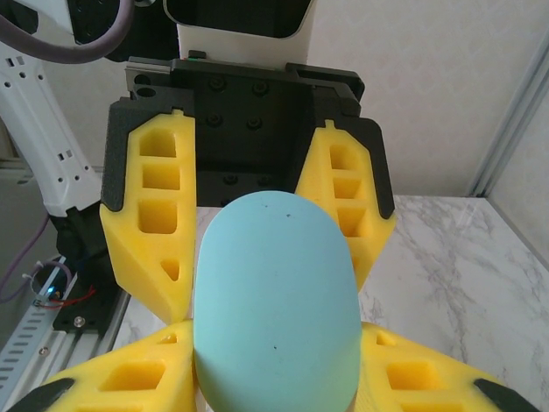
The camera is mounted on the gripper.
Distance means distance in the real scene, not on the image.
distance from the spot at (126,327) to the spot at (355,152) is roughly 17.9 in
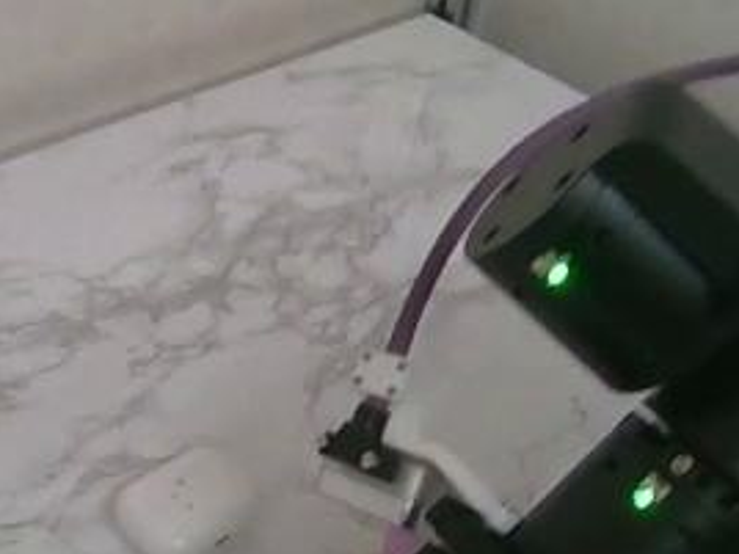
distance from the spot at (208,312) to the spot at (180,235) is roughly 2.7 in
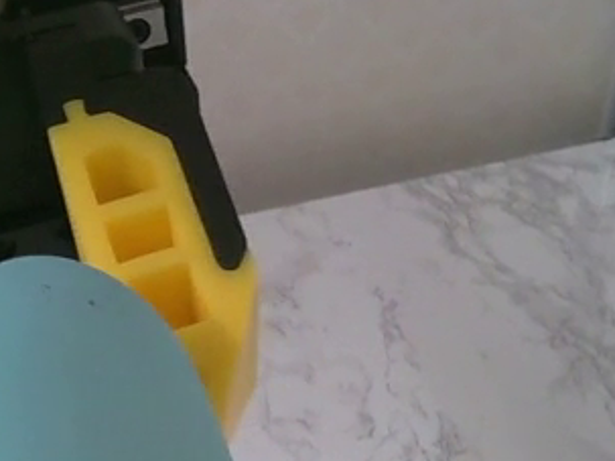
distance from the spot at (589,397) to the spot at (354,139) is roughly 14.3 in
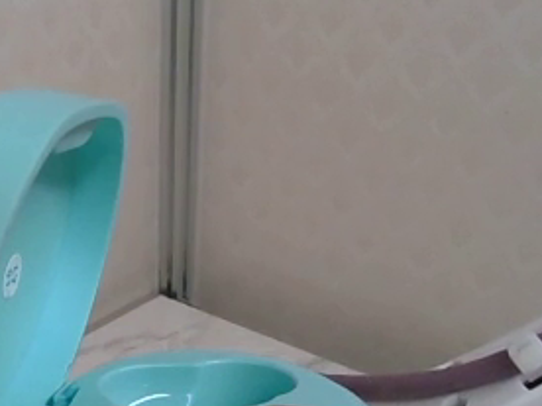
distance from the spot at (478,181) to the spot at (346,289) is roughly 7.7 in
